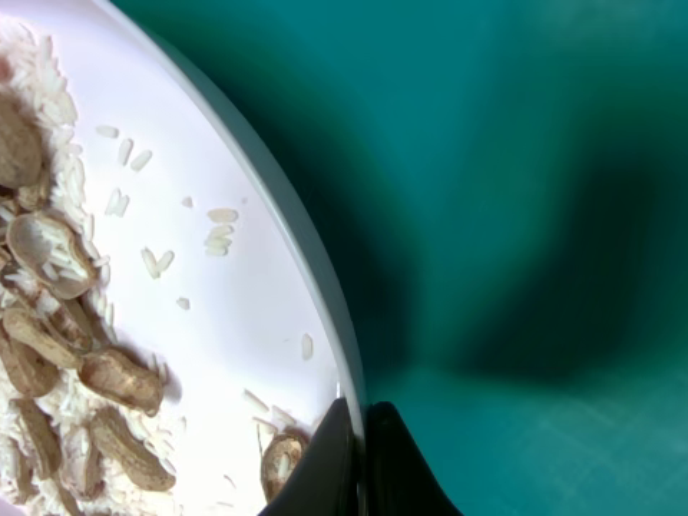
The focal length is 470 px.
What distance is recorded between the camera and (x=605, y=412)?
95 mm

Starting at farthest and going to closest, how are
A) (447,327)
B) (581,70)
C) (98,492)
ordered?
1. (98,492)
2. (447,327)
3. (581,70)

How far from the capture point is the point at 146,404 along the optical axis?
4.84 inches

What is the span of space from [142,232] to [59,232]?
25 millimetres

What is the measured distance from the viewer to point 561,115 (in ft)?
0.279

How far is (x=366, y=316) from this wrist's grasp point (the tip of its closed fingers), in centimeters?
2.9

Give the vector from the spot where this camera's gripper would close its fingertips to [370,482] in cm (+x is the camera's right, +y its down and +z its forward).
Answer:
(0.1, -0.1, -2.6)

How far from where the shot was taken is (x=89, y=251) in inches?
4.72

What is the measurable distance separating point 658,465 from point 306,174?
0.329ft

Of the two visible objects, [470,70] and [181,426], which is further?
[181,426]

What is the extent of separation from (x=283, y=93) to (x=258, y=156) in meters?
0.023

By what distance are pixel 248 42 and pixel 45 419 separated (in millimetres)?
118

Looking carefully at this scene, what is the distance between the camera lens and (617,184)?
0.275ft

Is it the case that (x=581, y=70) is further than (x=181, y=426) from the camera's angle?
No

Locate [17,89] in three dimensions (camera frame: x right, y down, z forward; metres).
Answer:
(-0.079, -0.041, 0.115)

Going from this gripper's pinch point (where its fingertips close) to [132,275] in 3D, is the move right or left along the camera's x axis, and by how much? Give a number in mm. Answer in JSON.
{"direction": "left", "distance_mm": 55}

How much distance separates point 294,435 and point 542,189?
7.6cm

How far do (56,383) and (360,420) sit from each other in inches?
3.83

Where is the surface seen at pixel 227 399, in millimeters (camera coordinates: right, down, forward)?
(-28, 34, 114)

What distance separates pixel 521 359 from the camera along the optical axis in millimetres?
101

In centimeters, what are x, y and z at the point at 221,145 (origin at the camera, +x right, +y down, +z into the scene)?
(-2.5, -2.3, 9.7)

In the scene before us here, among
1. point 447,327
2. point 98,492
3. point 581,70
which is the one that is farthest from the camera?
point 98,492

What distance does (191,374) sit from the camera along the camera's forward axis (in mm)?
117

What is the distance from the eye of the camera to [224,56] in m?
0.117

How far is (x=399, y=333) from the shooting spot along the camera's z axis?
11.3cm

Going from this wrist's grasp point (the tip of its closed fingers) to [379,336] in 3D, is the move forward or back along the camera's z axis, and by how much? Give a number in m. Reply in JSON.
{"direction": "forward", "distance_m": 0.021}
